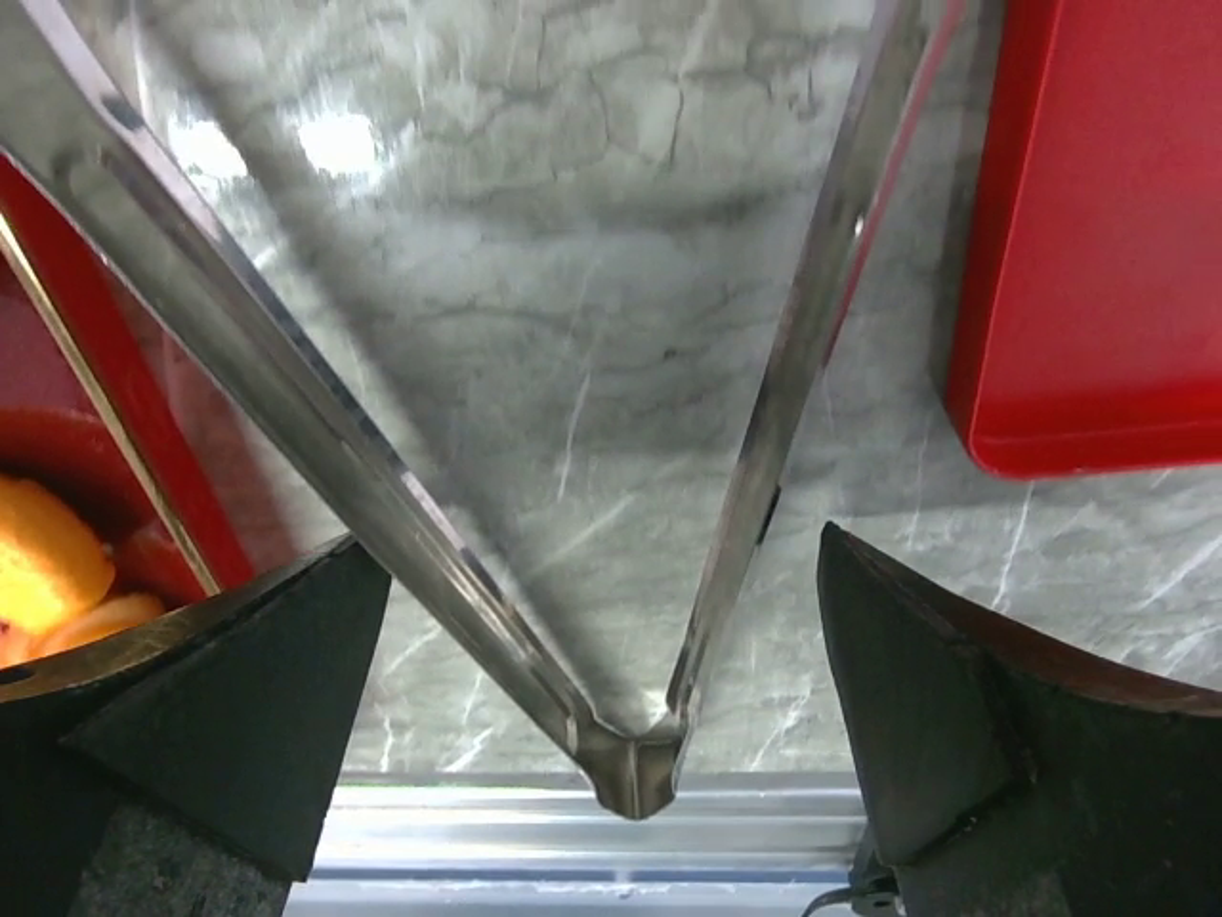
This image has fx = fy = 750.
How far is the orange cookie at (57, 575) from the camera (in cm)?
15.5
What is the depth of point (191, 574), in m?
0.171
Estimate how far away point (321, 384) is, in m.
0.121
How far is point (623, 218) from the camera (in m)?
0.118
